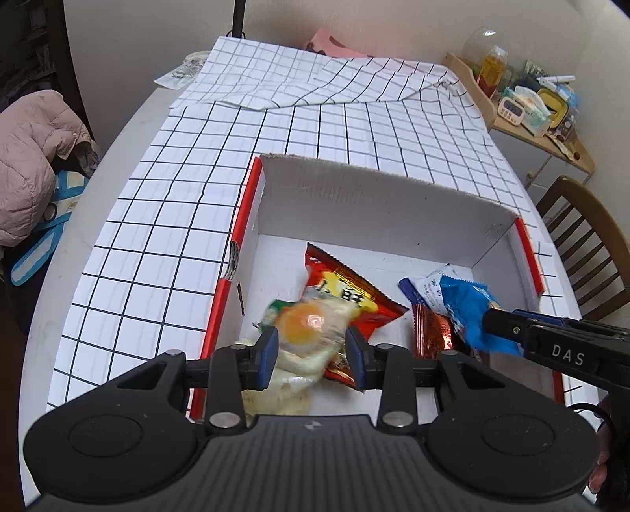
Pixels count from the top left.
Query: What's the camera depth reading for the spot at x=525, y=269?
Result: 242 mm.
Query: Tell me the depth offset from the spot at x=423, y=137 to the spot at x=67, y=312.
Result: -274 mm.
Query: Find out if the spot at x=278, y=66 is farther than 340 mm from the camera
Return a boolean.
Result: True
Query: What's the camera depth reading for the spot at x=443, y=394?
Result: 78 mm.
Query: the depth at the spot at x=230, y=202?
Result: 346 mm.
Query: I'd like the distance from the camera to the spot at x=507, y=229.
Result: 279 mm.
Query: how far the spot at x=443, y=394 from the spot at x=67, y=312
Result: 346 mm.
